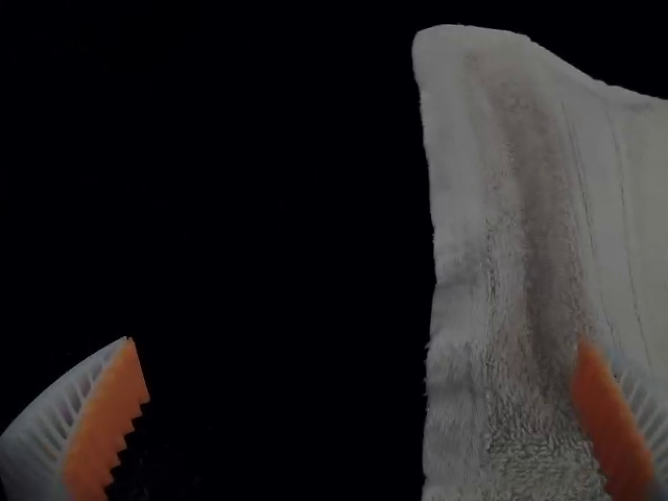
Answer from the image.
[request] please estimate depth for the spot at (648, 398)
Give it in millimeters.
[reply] I'd estimate 83 mm.
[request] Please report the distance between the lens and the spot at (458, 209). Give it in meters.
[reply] That's 0.199 m.
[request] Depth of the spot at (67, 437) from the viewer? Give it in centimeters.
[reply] Maybe 7.5 cm.
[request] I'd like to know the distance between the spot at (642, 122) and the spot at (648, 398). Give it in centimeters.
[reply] Looks like 16.6 cm.
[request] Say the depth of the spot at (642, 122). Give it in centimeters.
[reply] That's 21.0 cm.
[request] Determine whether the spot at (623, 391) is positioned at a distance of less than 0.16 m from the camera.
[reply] Yes.
